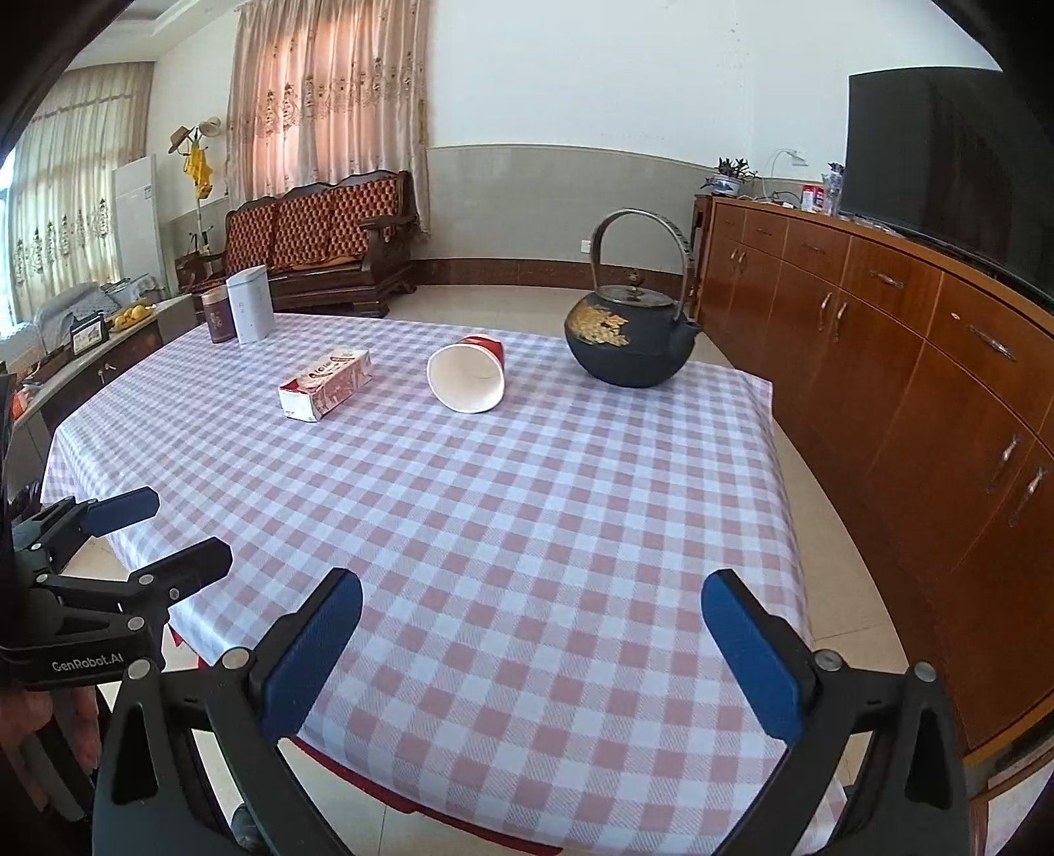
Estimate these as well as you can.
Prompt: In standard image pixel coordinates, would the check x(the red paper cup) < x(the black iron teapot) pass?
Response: yes

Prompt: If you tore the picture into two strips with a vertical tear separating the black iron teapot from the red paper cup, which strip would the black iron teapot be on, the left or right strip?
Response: right

